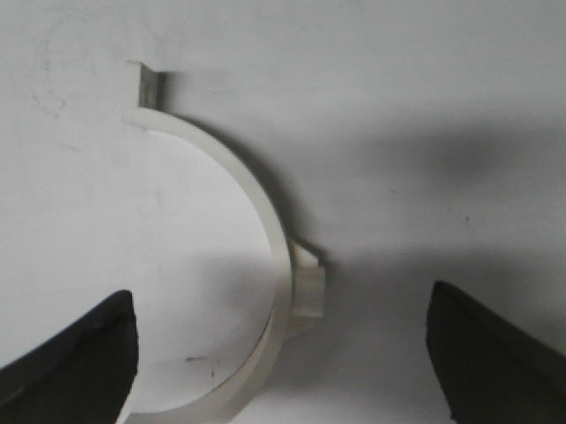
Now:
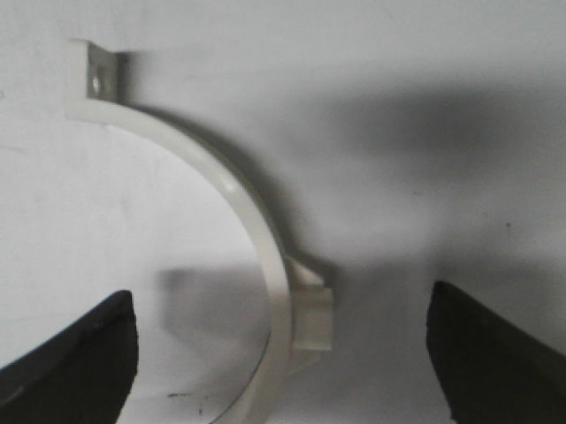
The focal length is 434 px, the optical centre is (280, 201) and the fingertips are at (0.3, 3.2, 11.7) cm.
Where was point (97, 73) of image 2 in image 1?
[145, 88]
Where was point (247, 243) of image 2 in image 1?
[257, 230]
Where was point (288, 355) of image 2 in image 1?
[288, 319]
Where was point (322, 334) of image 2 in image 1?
[316, 303]
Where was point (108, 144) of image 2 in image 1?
[147, 144]
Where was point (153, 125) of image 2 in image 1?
[189, 129]
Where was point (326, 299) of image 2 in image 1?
[320, 275]
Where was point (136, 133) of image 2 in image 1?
[175, 135]
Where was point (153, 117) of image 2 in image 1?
[189, 123]
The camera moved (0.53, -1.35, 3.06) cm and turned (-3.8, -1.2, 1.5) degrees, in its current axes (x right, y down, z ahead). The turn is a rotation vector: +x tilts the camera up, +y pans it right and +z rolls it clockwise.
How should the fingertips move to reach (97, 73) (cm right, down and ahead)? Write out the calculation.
In image 1: (145, 88)
Lens distortion: small
With the camera's turn undone = (145, 88) rotated by (3.8, 1.2, -1.5) degrees = (149, 61)
Shift in x = 149 − 97 = 52 px
Pixels from centre = 149 − 280 = -131 px
Depth = (focal length × move right − pixels from centre × move ahead) ÷ shift = (434 × 0.53 − (-131) × 3.06) ÷ 52 = (230.02 − (-400.86)) ÷ 52 = 630.88 ÷ 52 = 12.1 cm
Right of the camera = (x − centre x) × depth ÷ focal length = (97 − 280) × 12.1 ÷ 434 = -5.1 cm
Down from the camera = (y − centre y) × depth ÷ focal length = (73 − 201) × 12.1 ÷ 434 = -3.6 cm
From the fingertips = (right, down, depth) − fingertips = (-5.1, -3.6, 12.1) − (0.3, 3.2, 11.7) = (-5.4, -6.8, 0.4) cm
Is that point where the fingertips would close? no
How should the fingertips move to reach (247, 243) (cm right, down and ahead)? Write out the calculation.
In image 1: (257, 230)
Lens distortion: small
With the camera's turn undone = (257, 230) rotated by (3.8, 1.2, -1.5) degrees = (267, 202)
Shift in y = 202 − 243 = -41 px
Pixels from centre = 202 − 201 = 1 px
Depth = (focal length × move down − pixels from centre × move ahead) ÷ shift = (434 × (-1.35) − 1 × 3.06) ÷ (-41) = (-585.9 − 3.06) ÷ (-41) = -588.96 ÷ (-41) = 14.4 cm
Right of the camera = (x − centre x) × depth ÷ focal length = (247 − 280) × 14.4 ÷ 434 = -1.1 cm
Down from the camera = (y − centre y) × depth ÷ focal length = (243 − 201) × 14.4 ÷ 434 = 1.4 cm
From the fingertips = (right, down, depth) − fingertips = (-1.1, 1.4, 14.4) − (0.3, 3.2, 11.7) = (-1.4, -1.8, 2.7) cm
Is that point where the fingertips would close? no
